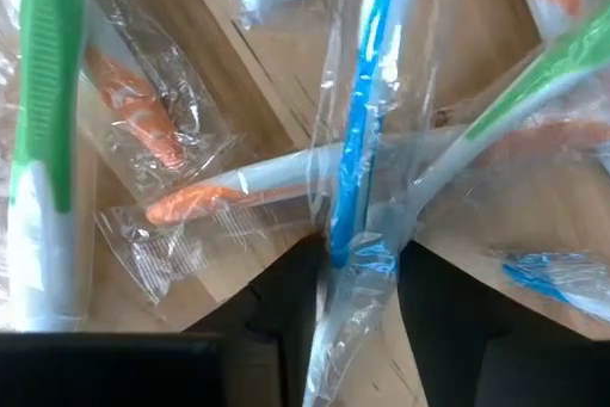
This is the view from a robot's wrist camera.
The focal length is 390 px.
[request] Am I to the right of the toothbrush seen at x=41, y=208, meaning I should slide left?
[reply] yes
